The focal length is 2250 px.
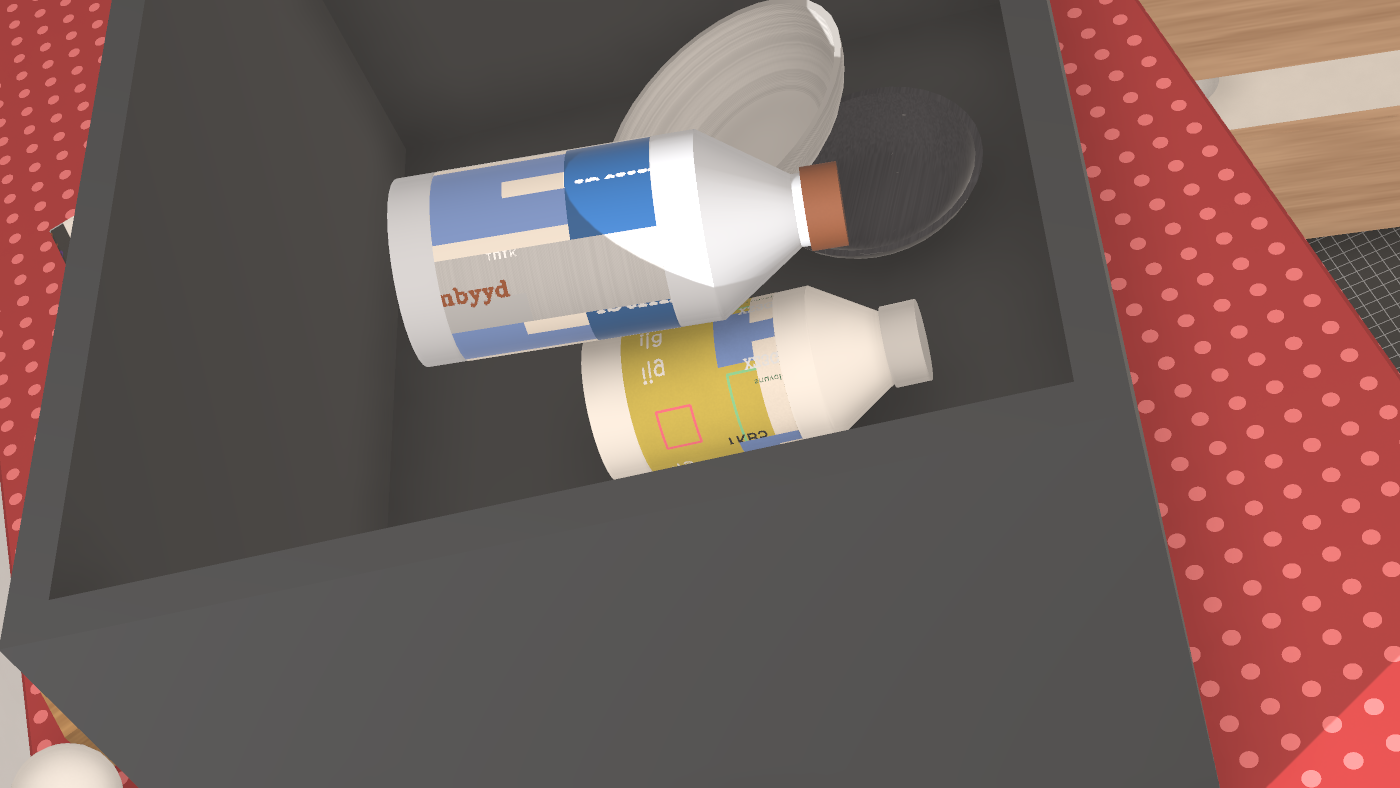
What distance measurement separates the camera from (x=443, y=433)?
34.96 inches

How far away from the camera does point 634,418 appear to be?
804 mm

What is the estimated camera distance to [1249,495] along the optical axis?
77.1 cm

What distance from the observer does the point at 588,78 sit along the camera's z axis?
38.10 inches

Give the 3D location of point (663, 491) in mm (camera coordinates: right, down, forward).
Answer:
(-9, 24, 560)

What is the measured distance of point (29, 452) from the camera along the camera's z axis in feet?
3.123

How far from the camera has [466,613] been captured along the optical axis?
58.8 cm

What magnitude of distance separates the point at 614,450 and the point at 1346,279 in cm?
126.1

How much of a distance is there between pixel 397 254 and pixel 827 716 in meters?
0.239

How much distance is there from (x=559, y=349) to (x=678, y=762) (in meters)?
0.278

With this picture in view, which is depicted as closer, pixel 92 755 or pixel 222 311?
pixel 222 311

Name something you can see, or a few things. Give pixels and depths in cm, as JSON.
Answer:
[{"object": "bowl", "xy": [900, 167], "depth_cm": 89.9}]

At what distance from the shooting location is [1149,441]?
0.795 meters

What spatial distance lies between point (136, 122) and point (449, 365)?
220 mm

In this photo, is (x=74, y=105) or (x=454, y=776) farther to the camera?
(x=74, y=105)

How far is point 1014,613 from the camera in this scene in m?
0.601

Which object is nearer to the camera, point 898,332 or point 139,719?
point 139,719

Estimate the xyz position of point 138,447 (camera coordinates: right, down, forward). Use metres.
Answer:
(-0.167, 0.016, 0.669)
